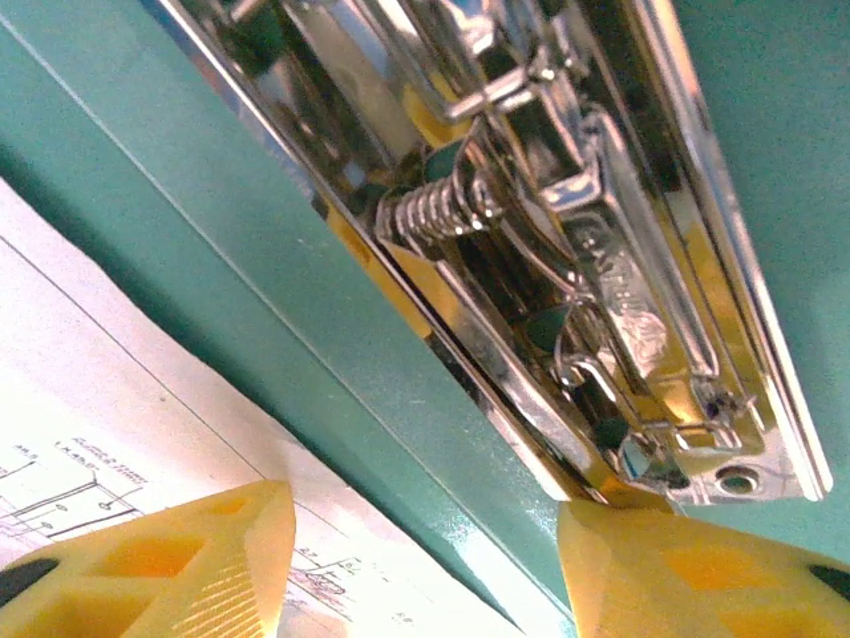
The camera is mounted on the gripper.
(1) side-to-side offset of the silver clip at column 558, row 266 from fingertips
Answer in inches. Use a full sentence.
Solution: The side-to-side move that centers the gripper on the silver clip at column 558, row 266 is 0.6 in right.
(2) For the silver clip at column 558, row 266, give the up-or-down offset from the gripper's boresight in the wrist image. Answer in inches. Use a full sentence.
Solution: On the wrist cam picture, the silver clip at column 558, row 266 is away from where the fingers aim, vertically, by 2.0 in up.
